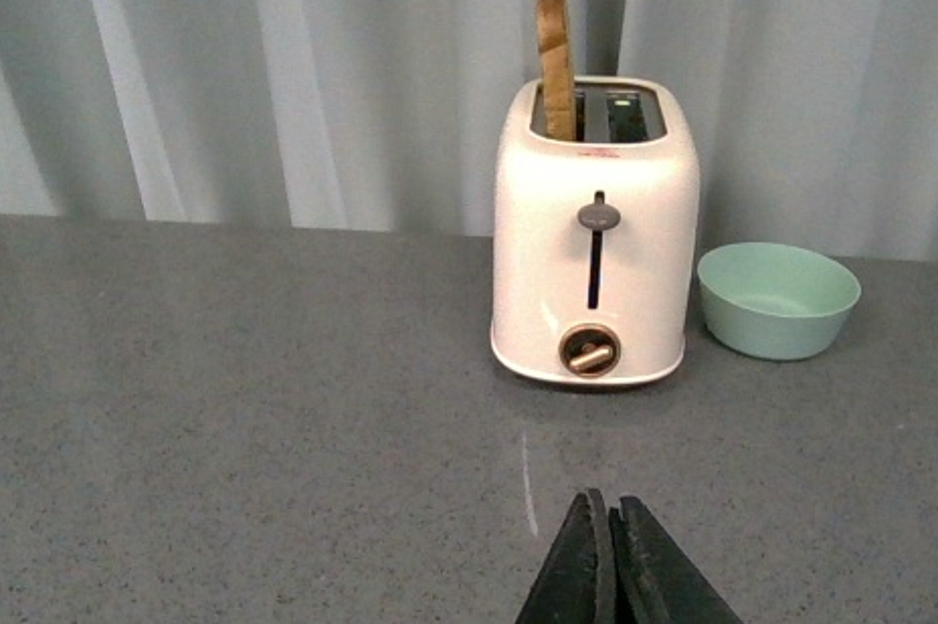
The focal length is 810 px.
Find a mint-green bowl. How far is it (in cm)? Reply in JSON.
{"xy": [793, 291], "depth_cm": 65.8}
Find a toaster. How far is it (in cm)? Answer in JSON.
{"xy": [595, 211], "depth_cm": 45.7}
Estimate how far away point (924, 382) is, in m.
0.58
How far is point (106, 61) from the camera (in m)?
0.71
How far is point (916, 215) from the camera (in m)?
0.74
